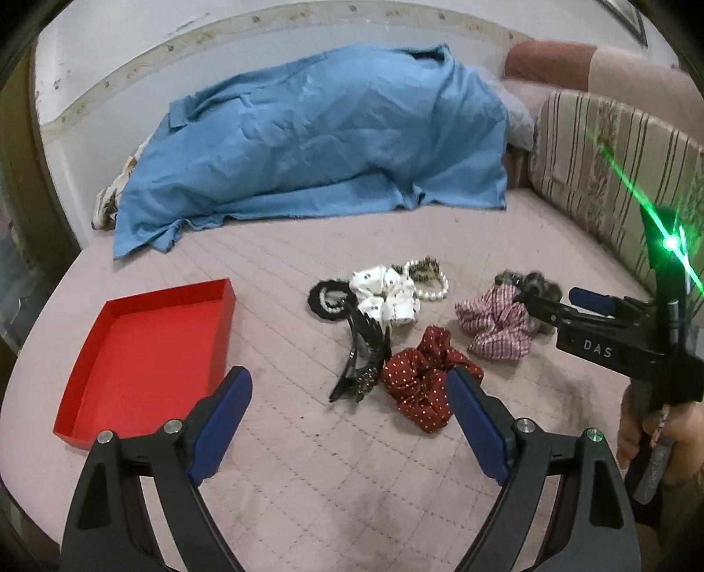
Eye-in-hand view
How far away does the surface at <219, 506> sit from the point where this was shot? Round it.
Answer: approximately 15 cm
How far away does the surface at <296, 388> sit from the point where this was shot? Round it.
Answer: approximately 25 cm
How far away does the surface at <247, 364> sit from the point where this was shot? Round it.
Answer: approximately 27 cm
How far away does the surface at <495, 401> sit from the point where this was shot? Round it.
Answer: approximately 8 cm
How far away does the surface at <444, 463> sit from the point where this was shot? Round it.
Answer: approximately 18 cm
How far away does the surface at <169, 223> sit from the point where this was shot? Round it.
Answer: approximately 50 cm
